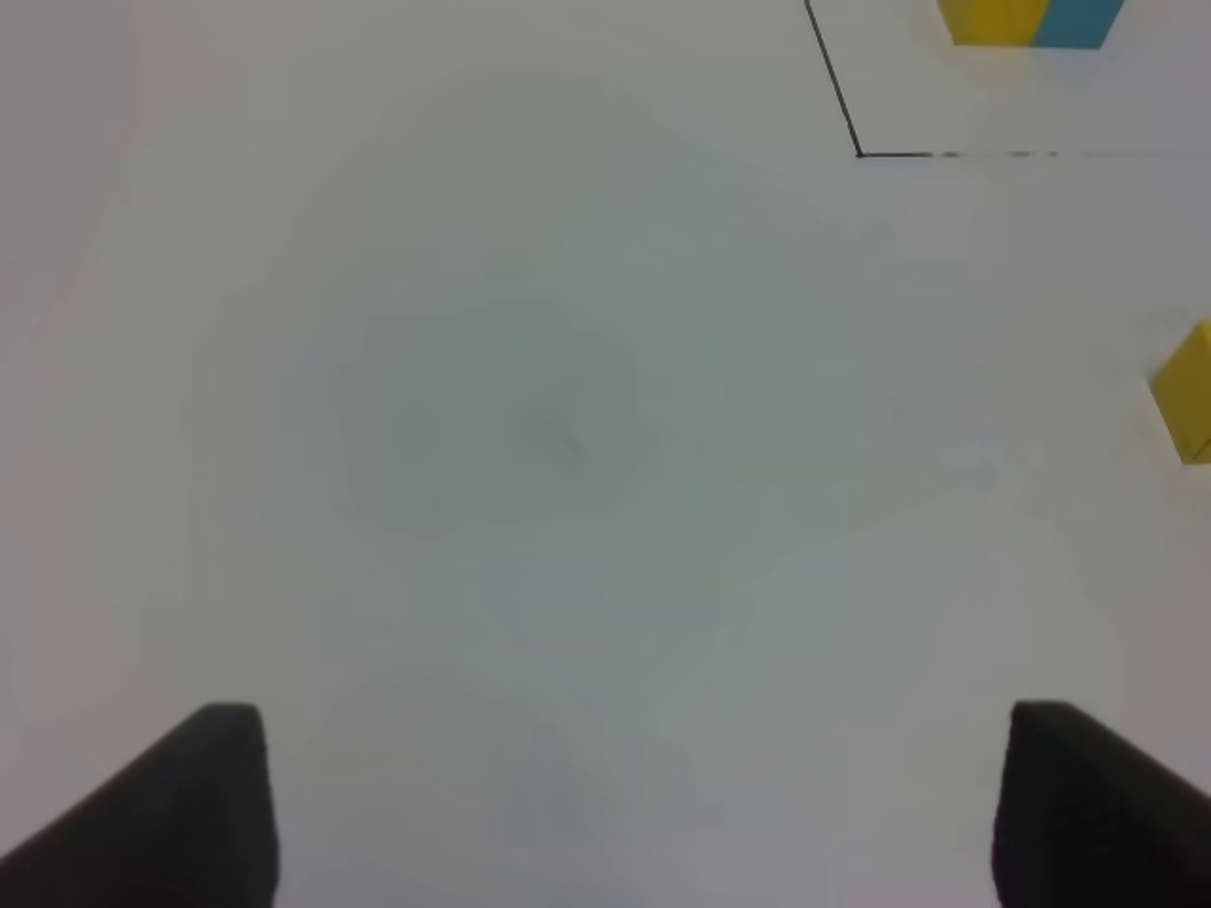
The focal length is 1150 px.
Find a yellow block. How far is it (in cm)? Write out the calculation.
Location: (1183, 383)
Edges: (1181, 345), (1181, 458)
Size in the image = 458 - 345 = 113 px
Physical size: about 4.3 cm
Depth = focal length * physical size / size in the image = 1150 * 4.3 / 113 = 43.8 cm
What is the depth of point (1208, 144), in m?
0.54
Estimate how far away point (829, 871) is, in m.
0.34
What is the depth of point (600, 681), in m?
0.37
